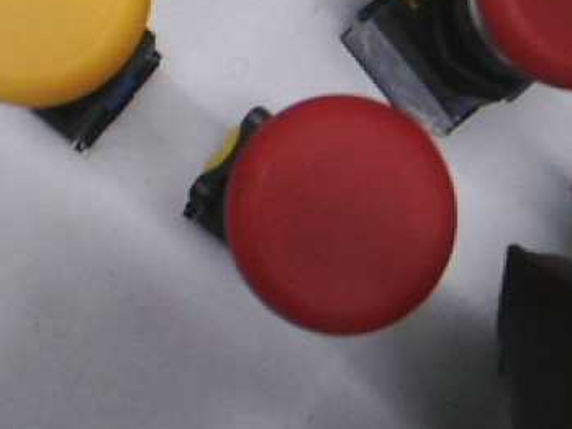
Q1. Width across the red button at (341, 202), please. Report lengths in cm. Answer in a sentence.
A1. The breadth of the red button at (341, 202) is about 3.8 centimeters.

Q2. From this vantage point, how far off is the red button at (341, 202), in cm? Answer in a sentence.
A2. From where the picture was taken, the red button at (341, 202) is about 13.0 centimeters away.

